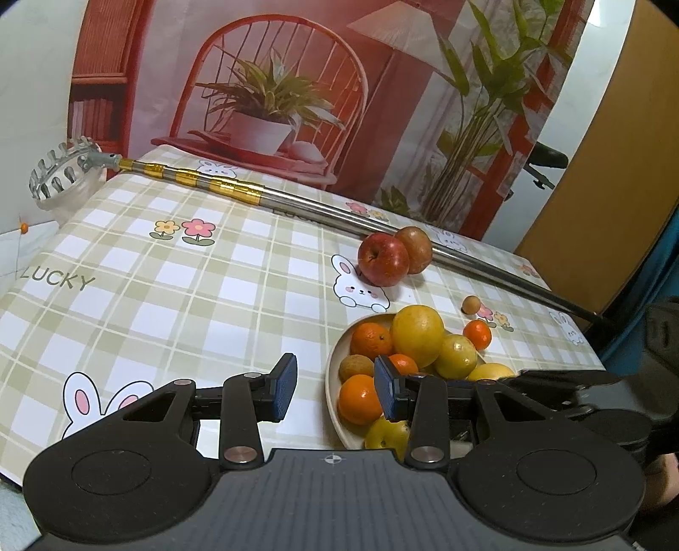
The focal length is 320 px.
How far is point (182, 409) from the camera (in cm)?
7.9
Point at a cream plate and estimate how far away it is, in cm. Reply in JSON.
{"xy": [352, 435], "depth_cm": 21.6}
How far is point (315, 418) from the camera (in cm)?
22.9
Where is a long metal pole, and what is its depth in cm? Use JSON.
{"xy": [253, 194], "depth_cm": 42.9}
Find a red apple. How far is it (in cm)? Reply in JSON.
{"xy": [382, 255], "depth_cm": 36.2}
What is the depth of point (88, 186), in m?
0.375
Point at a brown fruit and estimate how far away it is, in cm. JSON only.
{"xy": [418, 243], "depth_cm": 40.5}
